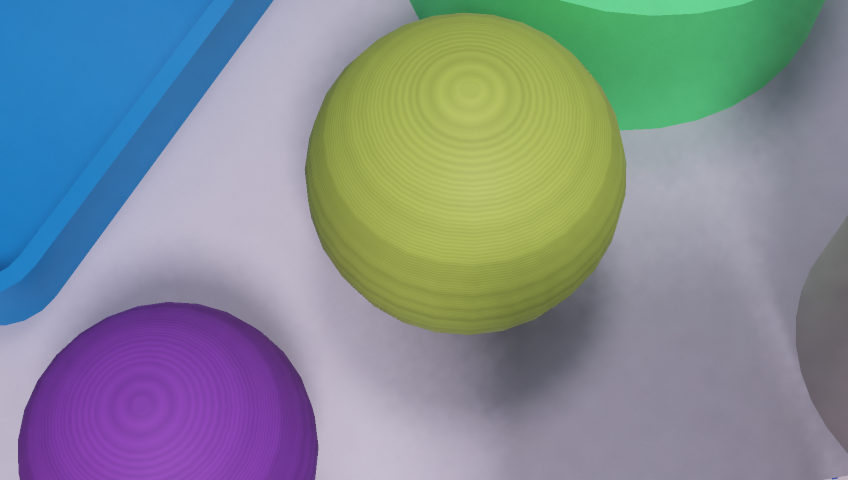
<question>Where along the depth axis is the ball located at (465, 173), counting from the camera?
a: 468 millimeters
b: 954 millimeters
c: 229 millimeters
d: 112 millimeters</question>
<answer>c</answer>
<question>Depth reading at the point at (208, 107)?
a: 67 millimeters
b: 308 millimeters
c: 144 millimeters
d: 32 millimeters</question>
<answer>b</answer>
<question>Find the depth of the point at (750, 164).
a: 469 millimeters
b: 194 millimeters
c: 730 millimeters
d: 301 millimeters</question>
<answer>d</answer>
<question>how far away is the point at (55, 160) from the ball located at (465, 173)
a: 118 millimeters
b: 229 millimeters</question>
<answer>a</answer>
